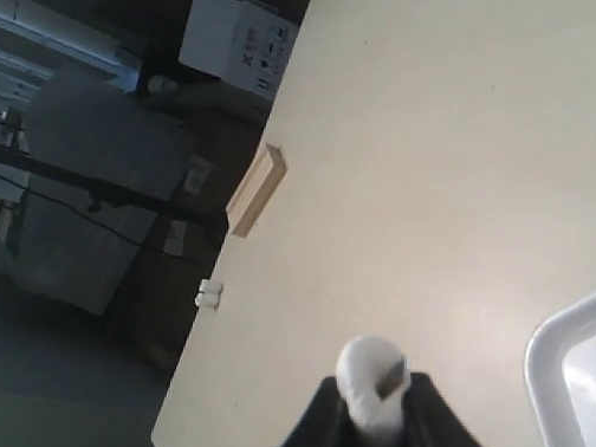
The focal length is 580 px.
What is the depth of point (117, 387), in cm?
148.9
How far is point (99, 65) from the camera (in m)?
2.108
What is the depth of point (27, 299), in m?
1.731
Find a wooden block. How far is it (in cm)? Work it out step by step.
Location: (266, 172)
Endpoints: (232, 233), (277, 149)
Span in pixels = sqrt((277 - 232)^2 + (233 - 149)^2) = 95 px
True span: about 12.1 cm
Distance = focal length * true span / span in pixels = 580 * 12.1 / 95 = 73.9 cm
